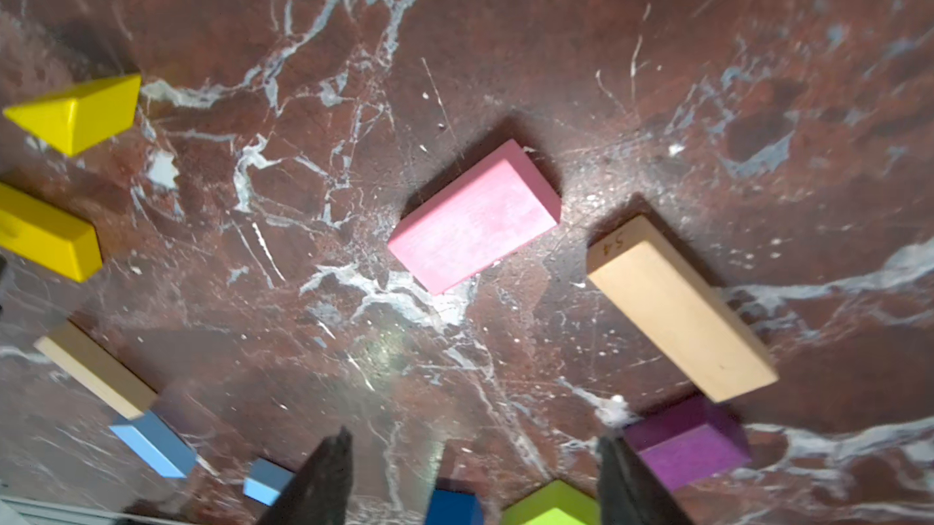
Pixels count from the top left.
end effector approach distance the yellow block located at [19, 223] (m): 0.134
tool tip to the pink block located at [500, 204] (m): 0.075
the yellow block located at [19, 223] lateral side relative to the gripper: left
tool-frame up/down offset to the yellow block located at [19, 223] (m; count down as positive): 0.024
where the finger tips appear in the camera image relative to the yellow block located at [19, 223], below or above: below
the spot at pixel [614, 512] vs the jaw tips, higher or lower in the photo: lower
